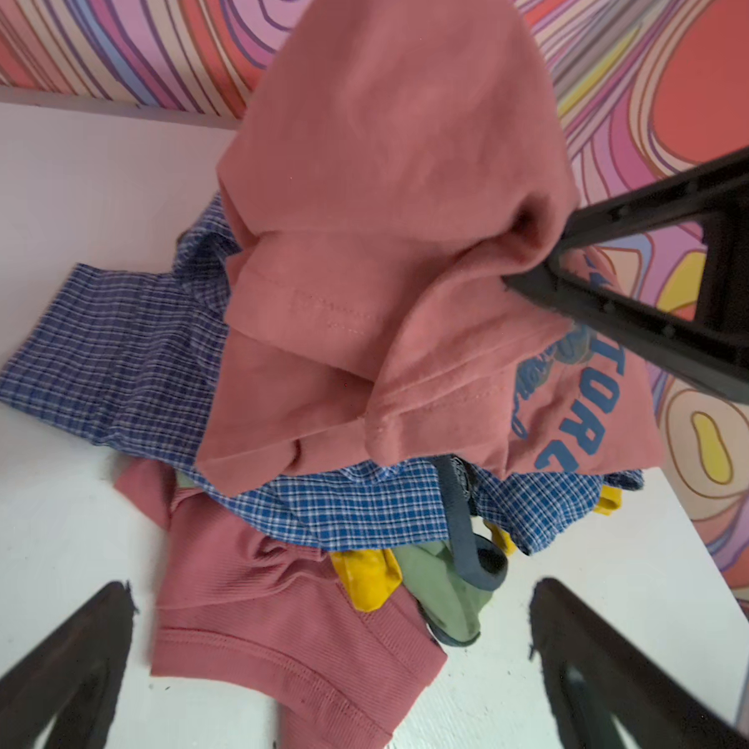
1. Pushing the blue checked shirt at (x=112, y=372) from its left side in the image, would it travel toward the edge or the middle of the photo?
the middle
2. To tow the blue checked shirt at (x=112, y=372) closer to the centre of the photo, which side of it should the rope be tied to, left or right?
right
